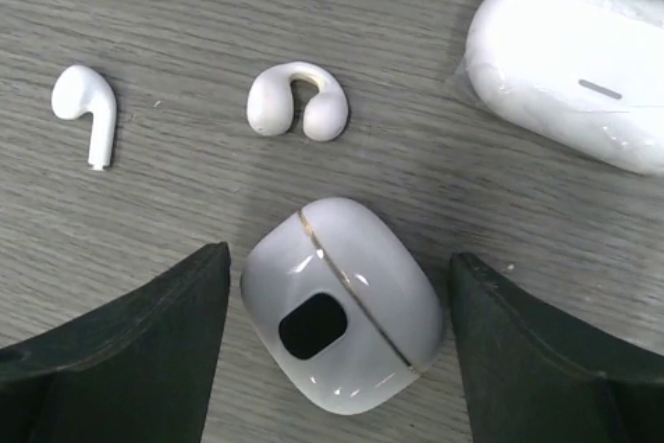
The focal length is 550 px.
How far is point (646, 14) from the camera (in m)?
0.122
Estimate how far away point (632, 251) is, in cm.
14.4
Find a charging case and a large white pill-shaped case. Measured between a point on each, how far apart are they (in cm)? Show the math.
Charging case: at (343, 308), depth ≈ 13.3 cm
Large white pill-shaped case: at (600, 64), depth ≈ 12.4 cm
Offset in the image plane ≈ 8.2 cm
Depth offset = 13.3 − 12.4 = 0.9 cm
Distance = √(offset in the image plane² + depth offset²) = √(8.2² + 0.9²) = 8.2 cm
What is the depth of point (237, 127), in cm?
16.3
